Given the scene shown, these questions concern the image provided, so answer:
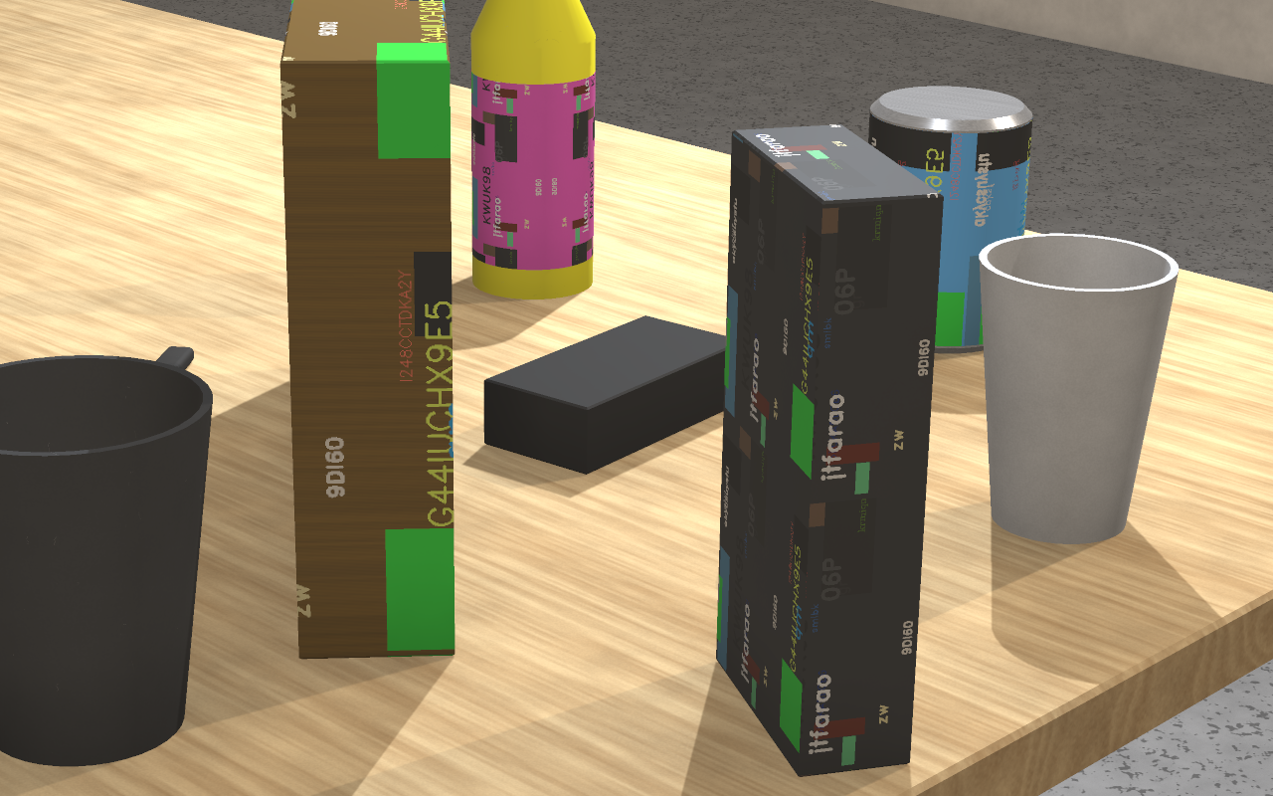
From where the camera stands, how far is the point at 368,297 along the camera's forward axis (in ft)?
2.713

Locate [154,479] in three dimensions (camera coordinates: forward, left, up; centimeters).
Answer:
(76.6, 14.4, -2.4)

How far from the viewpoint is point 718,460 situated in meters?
1.049

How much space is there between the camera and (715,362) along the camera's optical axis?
1.088 m

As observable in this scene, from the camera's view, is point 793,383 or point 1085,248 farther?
point 1085,248

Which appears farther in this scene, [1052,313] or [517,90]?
[517,90]

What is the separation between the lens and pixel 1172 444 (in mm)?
1075

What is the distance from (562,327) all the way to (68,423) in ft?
1.329

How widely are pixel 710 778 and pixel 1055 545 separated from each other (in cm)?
23.1

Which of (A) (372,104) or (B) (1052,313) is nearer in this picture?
(A) (372,104)

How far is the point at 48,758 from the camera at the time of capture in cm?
79.5

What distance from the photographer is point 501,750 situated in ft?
2.660

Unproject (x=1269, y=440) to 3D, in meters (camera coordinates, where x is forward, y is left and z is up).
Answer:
(1.081, -0.267, -0.018)

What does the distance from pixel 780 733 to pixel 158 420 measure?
0.731 feet

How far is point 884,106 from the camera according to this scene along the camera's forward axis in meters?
1.163

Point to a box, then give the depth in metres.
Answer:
[825, 442], 0.759 metres

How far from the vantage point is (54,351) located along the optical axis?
1.162 m

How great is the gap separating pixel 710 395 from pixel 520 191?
0.188 m
